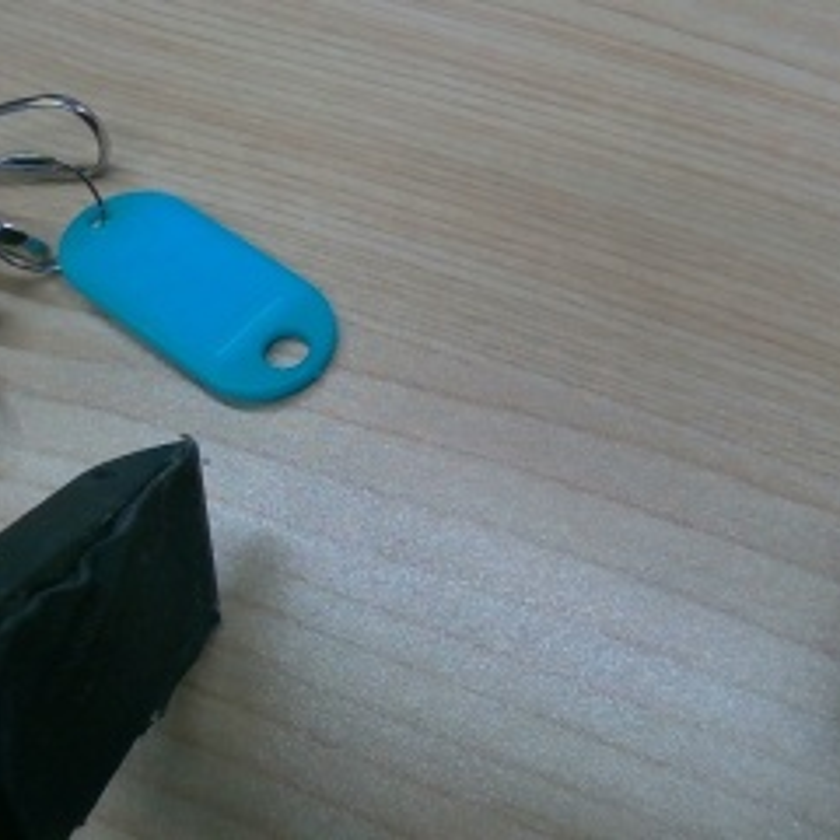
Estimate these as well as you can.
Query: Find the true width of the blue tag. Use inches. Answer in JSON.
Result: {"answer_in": 0.9}
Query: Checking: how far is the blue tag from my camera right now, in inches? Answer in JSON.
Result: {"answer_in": 4.5}
